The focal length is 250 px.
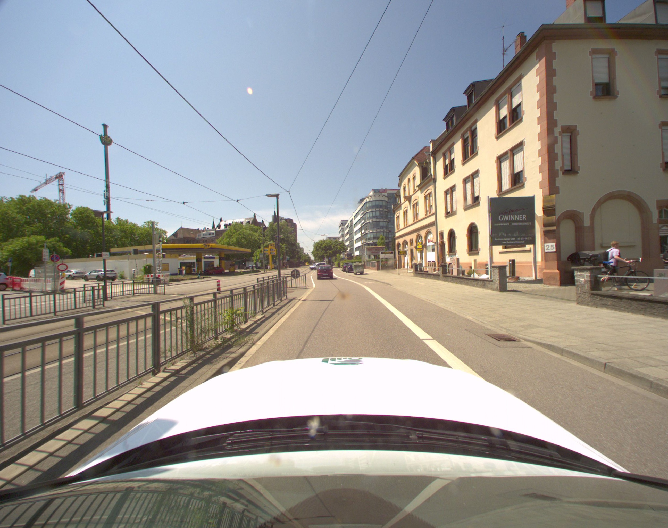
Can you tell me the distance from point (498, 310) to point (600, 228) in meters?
9.45

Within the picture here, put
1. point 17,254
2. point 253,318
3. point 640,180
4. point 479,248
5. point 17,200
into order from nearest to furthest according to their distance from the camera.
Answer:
point 253,318
point 640,180
point 479,248
point 17,254
point 17,200

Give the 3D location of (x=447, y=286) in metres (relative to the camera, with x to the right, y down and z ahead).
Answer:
(5.74, 1.25, 13.25)

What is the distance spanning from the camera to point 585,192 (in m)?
11.4

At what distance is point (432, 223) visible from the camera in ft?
80.7

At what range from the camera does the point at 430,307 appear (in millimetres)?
8209

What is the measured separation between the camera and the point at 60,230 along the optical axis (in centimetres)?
5854

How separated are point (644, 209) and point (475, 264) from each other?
7281mm

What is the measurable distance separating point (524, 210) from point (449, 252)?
10.0 meters

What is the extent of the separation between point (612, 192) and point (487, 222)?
5.74 meters

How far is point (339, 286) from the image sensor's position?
16.6 metres

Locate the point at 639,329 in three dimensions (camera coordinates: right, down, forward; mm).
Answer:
(5468, 1201, 4552)

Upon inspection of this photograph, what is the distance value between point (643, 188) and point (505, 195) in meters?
5.31

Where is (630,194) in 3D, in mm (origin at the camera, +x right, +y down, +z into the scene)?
(13342, -3087, 11430)

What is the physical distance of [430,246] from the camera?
25943 mm

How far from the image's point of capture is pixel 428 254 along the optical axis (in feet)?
86.5

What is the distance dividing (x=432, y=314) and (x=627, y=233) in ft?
39.5

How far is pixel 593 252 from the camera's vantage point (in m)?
10.4

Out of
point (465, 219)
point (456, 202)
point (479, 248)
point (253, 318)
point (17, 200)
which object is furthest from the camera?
point (17, 200)

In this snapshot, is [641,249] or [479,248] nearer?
[641,249]

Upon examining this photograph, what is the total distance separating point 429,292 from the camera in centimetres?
1186

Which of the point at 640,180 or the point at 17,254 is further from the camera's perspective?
the point at 17,254

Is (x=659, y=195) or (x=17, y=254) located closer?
(x=659, y=195)
